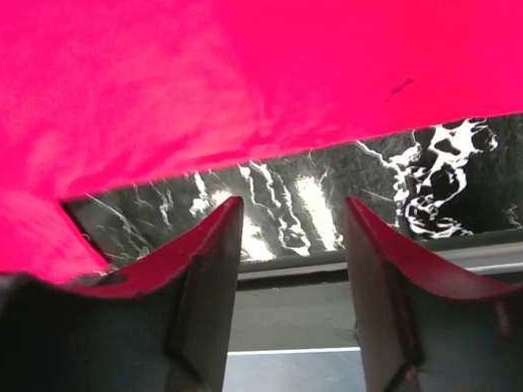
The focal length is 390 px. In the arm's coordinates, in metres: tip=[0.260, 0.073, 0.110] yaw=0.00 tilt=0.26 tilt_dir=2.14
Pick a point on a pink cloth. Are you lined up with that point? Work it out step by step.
Pink cloth: pixel (150, 45)
Spot straight below the gripper: (318, 82)
Error right in the image ≈ -0.098 m
Error up in the image ≈ 0.019 m
Image right, in the arm's axes = (cos(yaw), sin(yaw)) = (cos(0.00), sin(0.00)) = (1.000, 0.000)
Image up, in the arm's axes = (-sin(yaw), cos(yaw)) = (0.000, 1.000)
Move = error right · image right + error up · image up = -0.098 · (1.000, 0.000) + 0.019 · (0.000, 1.000) = (-0.098, 0.019) m
New position = tip + move = (0.260, 0.073) + (-0.098, 0.019) = (0.162, 0.092) m
Length of the move = √((-0.098)² + 0.019²) = 0.100 m
Lined up (within 0.02 m)? 0.100 ≥ 0.02, so no
